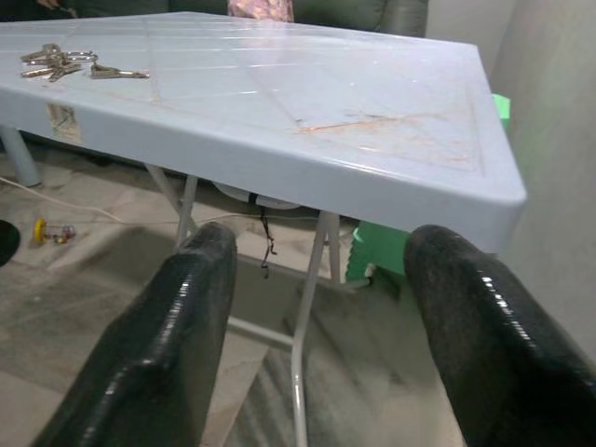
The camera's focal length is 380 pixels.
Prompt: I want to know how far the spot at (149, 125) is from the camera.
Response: 0.291 m

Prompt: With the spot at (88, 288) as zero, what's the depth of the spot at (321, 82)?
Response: -0.699 m

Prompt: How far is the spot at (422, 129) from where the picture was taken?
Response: 0.313 m

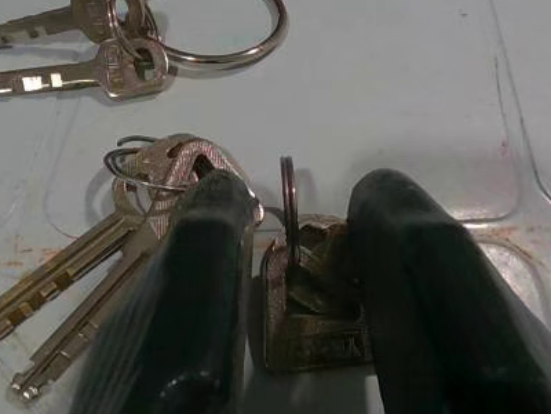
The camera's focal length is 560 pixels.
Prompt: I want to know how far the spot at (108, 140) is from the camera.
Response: 0.128 m

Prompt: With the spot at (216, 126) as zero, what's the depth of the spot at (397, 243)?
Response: -0.050 m

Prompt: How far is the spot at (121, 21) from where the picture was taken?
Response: 0.135 m

